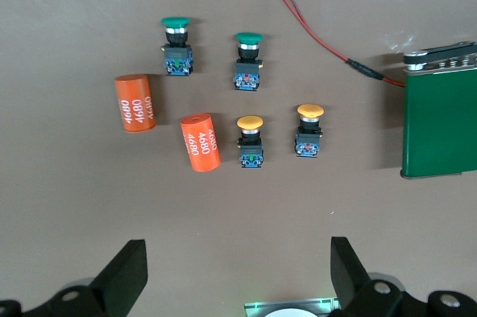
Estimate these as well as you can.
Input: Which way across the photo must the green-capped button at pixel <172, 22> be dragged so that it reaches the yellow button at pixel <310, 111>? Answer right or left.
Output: right
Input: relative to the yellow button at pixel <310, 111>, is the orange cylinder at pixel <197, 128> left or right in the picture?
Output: left
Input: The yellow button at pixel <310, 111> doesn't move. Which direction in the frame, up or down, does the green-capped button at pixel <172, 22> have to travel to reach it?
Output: down
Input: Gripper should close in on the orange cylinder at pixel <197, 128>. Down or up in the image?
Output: up
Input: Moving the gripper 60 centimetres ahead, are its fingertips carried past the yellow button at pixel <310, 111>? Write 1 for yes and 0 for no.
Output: 1
